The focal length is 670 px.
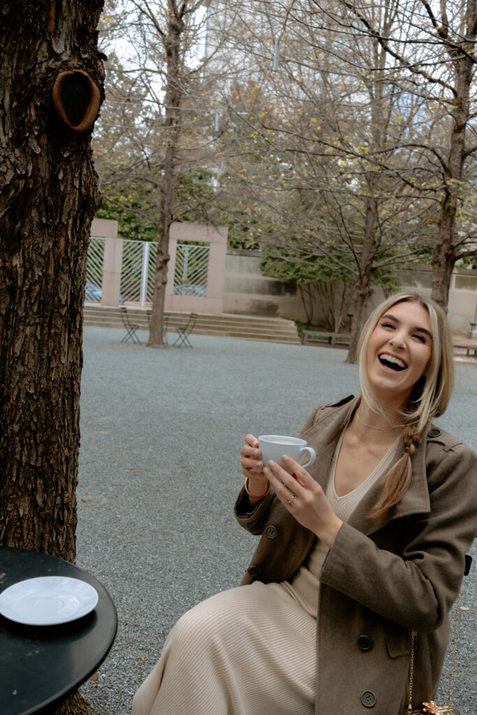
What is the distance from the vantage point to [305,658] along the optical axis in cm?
167

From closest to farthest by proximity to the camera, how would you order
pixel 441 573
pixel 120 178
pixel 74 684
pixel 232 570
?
pixel 74 684 < pixel 441 573 < pixel 232 570 < pixel 120 178

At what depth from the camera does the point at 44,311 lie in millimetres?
2068

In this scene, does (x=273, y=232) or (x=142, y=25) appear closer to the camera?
(x=142, y=25)

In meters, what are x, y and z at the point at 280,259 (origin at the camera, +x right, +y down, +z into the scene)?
(1.64, -3.84, 26.20)

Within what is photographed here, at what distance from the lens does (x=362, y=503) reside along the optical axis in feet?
5.67

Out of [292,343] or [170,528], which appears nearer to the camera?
[170,528]

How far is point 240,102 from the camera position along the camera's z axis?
1333cm

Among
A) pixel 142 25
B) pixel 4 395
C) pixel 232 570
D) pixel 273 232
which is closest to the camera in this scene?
pixel 4 395

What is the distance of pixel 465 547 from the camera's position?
161 centimetres

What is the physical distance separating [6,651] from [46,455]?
2.95 feet

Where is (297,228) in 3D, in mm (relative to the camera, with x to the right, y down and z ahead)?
(1435, -3151, 16359)

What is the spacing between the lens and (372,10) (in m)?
7.54

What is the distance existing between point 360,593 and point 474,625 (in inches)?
93.7

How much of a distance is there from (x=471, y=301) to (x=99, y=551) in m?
26.6

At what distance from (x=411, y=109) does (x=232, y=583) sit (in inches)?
401

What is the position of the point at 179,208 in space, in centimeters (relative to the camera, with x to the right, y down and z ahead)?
(-159, -403, 1809)

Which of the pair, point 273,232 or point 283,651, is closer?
point 283,651

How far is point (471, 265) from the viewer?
3019cm

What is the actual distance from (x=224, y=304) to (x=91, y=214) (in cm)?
2535

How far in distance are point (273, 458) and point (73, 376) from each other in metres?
0.82

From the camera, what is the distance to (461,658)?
3188 millimetres

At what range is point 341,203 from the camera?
16219 mm
